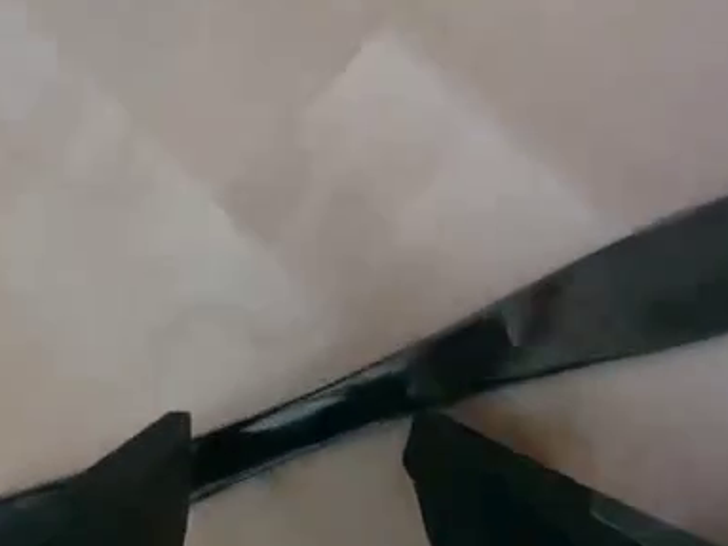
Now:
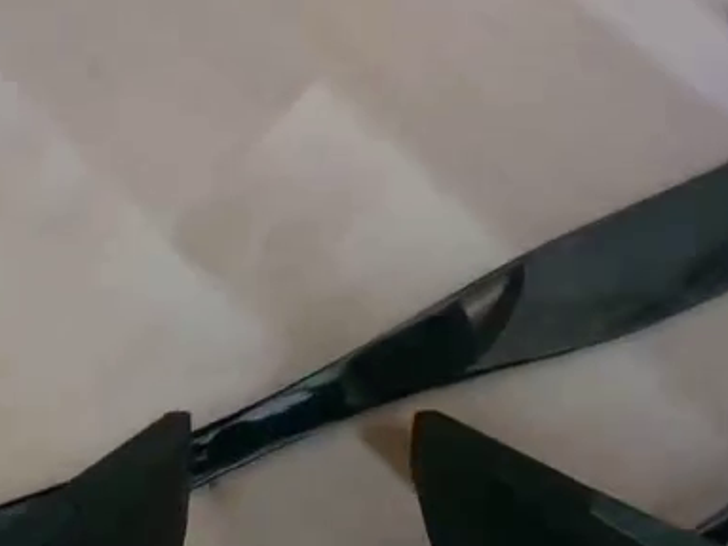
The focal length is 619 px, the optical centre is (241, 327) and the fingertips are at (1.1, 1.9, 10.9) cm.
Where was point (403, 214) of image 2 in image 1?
[475, 177]
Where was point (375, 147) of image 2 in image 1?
[444, 104]
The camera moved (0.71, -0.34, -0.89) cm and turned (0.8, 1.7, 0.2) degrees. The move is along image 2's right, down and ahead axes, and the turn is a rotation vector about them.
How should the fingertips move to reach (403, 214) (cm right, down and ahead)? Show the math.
Same point in image 1: (475, 177)
Lens distortion: small
Without the rotation = (475, 177) rotated by (-0.8, -1.7, -0.2) degrees = (453, 187)
Shift in x = 453 - 403 = 50 px
Pixels from centre = 453 - 241 = 212 px
Depth = (focal length × move right - pixels from centre × move ahead) / shift = (619 × 0.71 - 212 × (-0.89)) / 50 = (439.49 - (-188.68)) / 50 = 628.17 / 50 = 12.6 cm
Right of the camera = (x - centre x) × depth / focal length = (403 - 241) × 12.6 / 619 = 3.3 cm
Down from the camera = (y - centre y) × depth / focal length = (214 - 327) × 12.6 / 619 = -2.3 cm
From the fingertips = (right, down, depth) - fingertips = (3.3, -2.3, 12.6) - (1.1, 1.9, 10.9) = (2.2, -4.2, 1.7) cm
Between the fingers? no
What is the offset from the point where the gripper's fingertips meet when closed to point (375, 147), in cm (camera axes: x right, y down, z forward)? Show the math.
Same point in image 1: (444, 104)
Lens distortion: small
Without the rotation = (444, 104) rotated by (-0.8, -1.7, -0.2) degrees = (422, 115)
Shift in x = 422 - 375 = 47 px
Pixels from centre = 422 - 241 = 181 px
Depth = (focal length × move right - pixels from centre × move ahead) / shift = (619 × 0.71 - 181 × (-0.89)) / 47 = (439.49 - (-161.09)) / 47 = 600.58 / 47 = 12.8 cm
Right of the camera = (x - centre x) × depth / focal length = (375 - 241) × 12.8 / 619 = 2.8 cm
Down from the camera = (y - centre y) × depth / focal length = (147 - 327) × 12.8 / 619 = -3.7 cm
From the fingertips = (right, down, depth) - fingertips = (2.8, -3.7, 12.8) - (1.1, 1.9, 10.9) = (1.7, -5.6, 1.9) cm
Between the fingers? no
